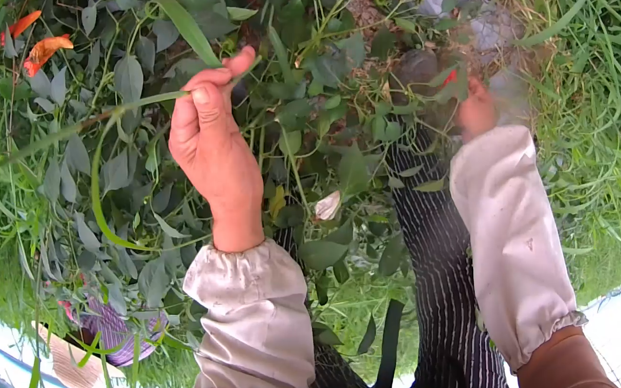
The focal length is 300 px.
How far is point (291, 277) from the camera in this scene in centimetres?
29.4

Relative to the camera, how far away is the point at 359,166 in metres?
0.361

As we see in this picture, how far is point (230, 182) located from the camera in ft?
0.770

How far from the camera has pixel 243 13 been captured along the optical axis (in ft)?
0.815

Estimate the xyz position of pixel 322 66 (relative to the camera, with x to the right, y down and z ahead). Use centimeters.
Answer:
(1.0, -14.1, 30.6)

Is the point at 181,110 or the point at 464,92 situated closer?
the point at 181,110

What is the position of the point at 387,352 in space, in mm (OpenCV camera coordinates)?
(105, 243, 387)

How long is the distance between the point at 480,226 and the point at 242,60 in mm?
306

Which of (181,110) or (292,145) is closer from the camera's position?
(181,110)

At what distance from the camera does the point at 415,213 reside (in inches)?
19.12

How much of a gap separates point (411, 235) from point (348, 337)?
0.839 meters

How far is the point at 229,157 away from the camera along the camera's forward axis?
0.230 meters

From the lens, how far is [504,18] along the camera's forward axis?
0.383m

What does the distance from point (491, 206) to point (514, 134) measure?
117 mm

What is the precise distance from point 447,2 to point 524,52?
0.841 feet

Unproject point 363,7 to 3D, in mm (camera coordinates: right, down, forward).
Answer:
(81, -319, 426)

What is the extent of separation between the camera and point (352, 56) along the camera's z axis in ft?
0.992

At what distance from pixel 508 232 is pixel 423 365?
0.855 ft

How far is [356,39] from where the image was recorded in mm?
300

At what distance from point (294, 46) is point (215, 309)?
1.028 ft
